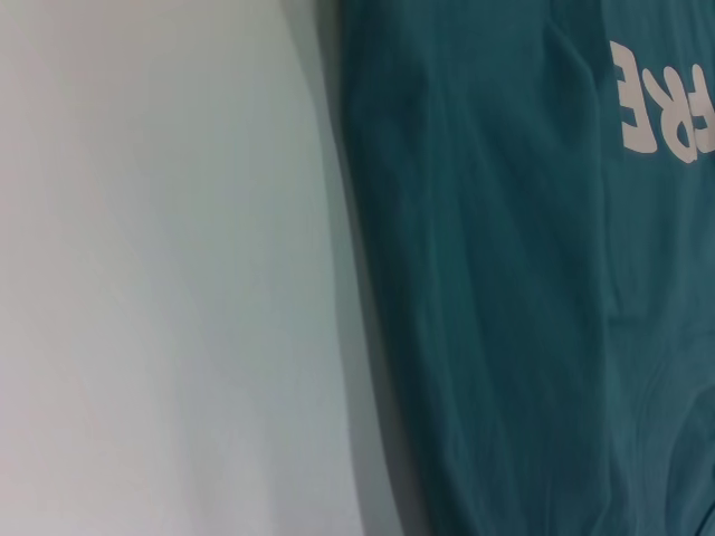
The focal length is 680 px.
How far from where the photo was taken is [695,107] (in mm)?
358

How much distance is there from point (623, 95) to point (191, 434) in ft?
0.826

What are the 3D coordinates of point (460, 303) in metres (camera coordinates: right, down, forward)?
(0.034, 0.010, 0.212)

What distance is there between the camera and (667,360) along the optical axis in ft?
0.931

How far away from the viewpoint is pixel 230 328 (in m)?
0.170

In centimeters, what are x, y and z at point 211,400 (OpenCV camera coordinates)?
(-3.3, 3.1, 16.3)

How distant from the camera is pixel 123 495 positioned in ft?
0.480

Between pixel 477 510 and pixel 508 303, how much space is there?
6.5 centimetres

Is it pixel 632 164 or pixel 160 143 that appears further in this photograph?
pixel 632 164

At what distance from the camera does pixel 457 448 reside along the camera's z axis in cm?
19.9

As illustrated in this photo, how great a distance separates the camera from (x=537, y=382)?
0.219 meters

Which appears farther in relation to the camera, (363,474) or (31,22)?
(363,474)

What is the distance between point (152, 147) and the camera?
16.7 cm

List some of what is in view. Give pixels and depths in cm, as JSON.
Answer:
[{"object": "shirt", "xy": [503, 335], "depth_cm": 21.8}]

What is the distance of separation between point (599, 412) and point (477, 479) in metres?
0.053

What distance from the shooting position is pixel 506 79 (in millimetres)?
249

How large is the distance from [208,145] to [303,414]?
74mm

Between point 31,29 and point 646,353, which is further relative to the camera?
point 646,353
